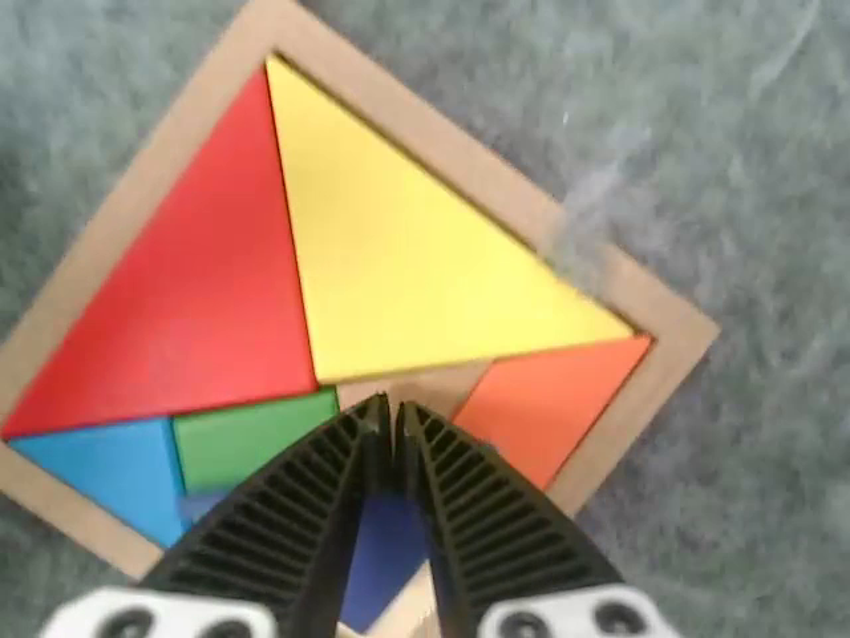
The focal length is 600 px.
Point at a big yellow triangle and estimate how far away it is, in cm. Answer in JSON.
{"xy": [415, 282], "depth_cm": 12.5}
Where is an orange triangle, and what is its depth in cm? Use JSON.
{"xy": [533, 406], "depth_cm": 12.7}
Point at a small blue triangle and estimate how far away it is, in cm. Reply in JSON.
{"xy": [122, 465], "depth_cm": 12.6}
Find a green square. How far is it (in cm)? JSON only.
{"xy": [226, 444], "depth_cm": 12.6}
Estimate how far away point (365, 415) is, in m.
0.115
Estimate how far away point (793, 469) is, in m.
0.141
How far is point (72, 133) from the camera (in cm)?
13.0
